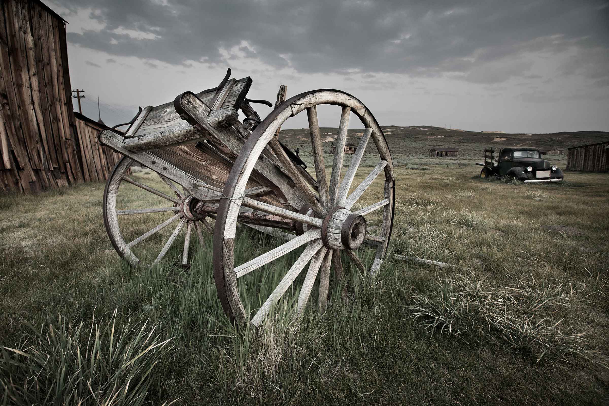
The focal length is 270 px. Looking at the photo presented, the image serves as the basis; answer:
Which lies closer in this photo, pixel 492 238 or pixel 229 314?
pixel 229 314

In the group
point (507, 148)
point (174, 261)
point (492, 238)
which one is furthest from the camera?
point (507, 148)

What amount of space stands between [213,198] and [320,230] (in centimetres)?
105

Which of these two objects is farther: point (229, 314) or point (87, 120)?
point (87, 120)

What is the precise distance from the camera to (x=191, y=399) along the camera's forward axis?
1.32 metres

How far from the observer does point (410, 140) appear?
207 ft

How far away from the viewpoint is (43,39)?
7492mm

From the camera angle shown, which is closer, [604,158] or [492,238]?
[492,238]

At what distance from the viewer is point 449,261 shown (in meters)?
3.17

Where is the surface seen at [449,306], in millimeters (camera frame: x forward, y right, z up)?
(2031, 1090, -777)

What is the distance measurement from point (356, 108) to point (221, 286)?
176 centimetres

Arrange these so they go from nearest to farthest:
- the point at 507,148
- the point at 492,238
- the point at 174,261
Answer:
the point at 174,261, the point at 492,238, the point at 507,148

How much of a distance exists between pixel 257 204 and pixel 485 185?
1121 centimetres

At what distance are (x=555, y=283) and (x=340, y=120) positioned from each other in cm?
262

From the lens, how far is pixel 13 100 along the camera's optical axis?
6699 millimetres

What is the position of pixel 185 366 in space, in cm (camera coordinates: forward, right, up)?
(149, -65, -90)

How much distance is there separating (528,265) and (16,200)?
9.52 metres

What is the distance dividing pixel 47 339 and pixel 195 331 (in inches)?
32.2

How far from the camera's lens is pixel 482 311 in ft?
6.56

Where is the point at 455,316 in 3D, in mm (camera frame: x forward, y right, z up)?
(1945, 1082, -817)

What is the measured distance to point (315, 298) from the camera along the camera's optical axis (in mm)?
2338

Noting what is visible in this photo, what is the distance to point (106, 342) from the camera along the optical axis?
4.80 ft

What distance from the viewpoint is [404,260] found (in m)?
3.14
